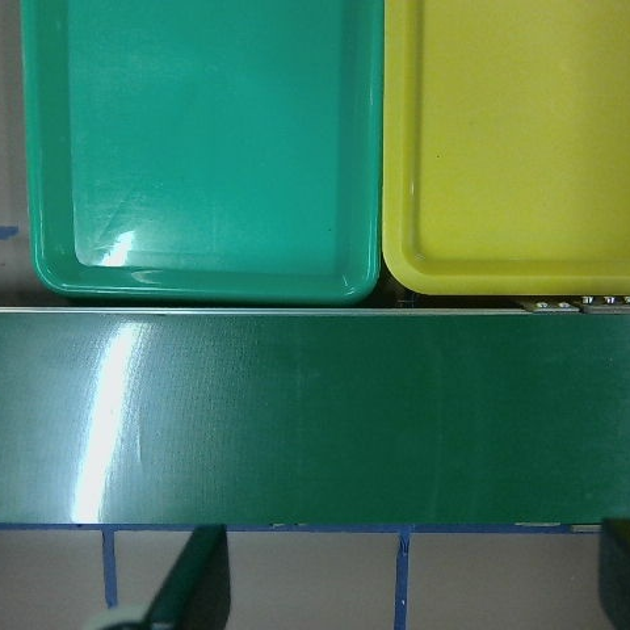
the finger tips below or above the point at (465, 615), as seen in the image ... Above.
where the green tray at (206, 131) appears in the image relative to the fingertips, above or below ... Above.
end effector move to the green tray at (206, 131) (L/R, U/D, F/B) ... Left: 12.9 centimeters, then up: 16.0 centimeters, then forward: 30.8 centimeters.
